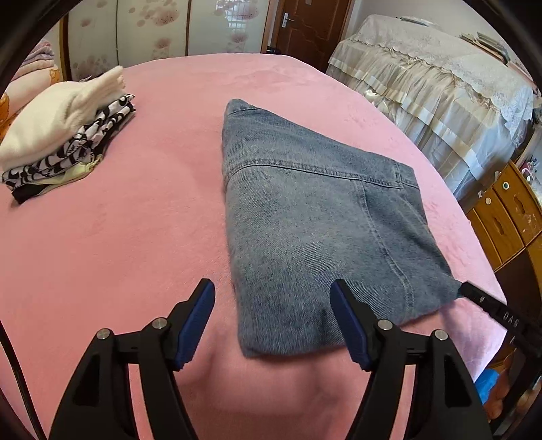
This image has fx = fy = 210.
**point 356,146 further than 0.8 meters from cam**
no

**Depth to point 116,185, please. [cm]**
23.2 centimeters

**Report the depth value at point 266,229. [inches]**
6.7 inches

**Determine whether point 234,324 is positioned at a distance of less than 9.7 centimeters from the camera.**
no

